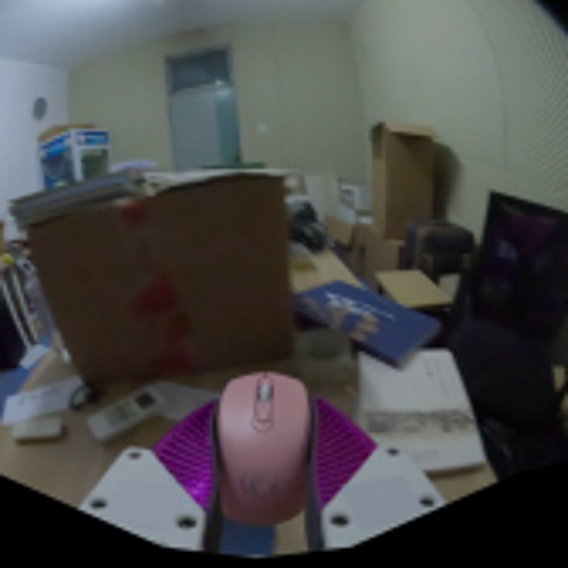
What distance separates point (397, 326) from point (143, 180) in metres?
0.540

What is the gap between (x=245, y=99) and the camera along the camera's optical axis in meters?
3.050

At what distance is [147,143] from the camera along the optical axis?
10.386ft

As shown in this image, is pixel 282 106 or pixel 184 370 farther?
pixel 282 106

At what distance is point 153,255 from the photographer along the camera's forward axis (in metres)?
0.391

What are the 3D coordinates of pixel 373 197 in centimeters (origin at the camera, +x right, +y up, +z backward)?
(72.6, 68.8, -223.0)

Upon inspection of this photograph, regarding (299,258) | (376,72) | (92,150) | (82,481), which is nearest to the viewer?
(82,481)

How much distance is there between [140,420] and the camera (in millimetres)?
372

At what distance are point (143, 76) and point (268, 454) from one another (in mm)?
4268

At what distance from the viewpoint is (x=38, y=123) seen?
2283mm

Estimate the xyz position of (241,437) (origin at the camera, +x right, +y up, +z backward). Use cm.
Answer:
(-1.7, -6.6, -11.3)

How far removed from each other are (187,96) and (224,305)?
3.642 m

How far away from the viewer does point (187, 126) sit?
124.07 inches

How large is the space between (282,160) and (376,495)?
3.637 metres

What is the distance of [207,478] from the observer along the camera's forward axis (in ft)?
0.267

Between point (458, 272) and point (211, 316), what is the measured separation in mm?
1594

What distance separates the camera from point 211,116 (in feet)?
10.280

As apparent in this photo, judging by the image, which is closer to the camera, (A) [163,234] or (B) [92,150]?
(A) [163,234]

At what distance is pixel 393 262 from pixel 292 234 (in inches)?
44.78

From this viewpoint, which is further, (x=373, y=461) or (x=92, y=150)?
(x=92, y=150)

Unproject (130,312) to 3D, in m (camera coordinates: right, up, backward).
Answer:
(-0.237, -0.044, -0.414)

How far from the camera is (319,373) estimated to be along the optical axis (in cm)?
43.8

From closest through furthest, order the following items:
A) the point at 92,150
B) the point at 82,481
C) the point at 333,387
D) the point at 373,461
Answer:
the point at 373,461 → the point at 82,481 → the point at 333,387 → the point at 92,150
